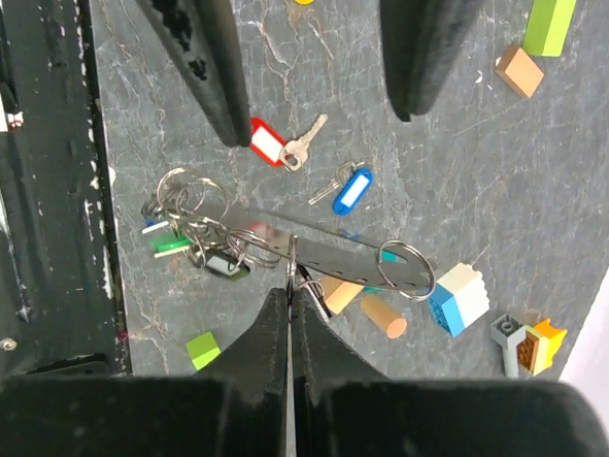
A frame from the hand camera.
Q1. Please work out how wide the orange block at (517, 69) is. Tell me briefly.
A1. 3.0 centimeters

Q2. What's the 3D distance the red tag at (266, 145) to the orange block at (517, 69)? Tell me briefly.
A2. Roughly 25.4 centimeters.

